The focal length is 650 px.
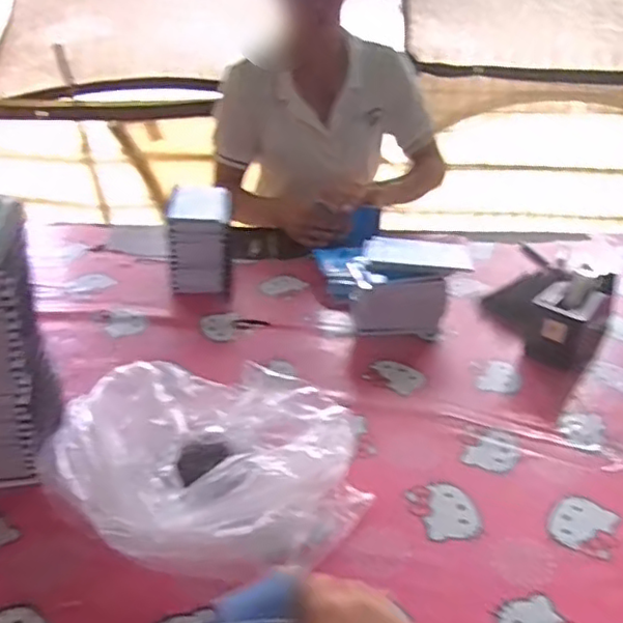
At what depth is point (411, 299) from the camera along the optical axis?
101.2 centimetres

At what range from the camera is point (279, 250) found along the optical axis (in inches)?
48.94

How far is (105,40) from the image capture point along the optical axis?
1815 millimetres

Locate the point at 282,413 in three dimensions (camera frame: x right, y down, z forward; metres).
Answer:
(-0.031, 0.112, 0.725)

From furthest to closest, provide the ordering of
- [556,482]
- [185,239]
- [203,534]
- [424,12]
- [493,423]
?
[424,12] > [185,239] > [493,423] > [556,482] > [203,534]

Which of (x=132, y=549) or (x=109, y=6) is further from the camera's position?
(x=109, y=6)

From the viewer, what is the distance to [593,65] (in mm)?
1785

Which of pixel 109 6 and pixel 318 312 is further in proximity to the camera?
pixel 109 6

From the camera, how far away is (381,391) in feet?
2.908

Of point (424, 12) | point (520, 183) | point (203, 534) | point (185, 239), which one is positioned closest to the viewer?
point (203, 534)

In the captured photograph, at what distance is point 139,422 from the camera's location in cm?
69.2

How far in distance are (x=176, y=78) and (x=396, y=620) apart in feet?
5.306

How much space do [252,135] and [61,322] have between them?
0.650m

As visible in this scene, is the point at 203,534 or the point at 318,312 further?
the point at 318,312

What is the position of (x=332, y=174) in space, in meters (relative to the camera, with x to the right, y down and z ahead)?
(0.047, -0.302, 1.439)

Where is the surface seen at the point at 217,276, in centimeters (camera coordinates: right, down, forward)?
(-15.2, -5.7, 107.2)

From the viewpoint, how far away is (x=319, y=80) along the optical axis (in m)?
1.377

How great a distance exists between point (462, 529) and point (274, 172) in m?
0.971

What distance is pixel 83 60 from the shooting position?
183.0 cm

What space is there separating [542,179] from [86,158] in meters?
1.330

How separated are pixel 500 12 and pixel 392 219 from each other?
69.1 centimetres

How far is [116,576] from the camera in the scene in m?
0.632

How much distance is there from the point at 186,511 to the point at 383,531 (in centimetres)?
21.2
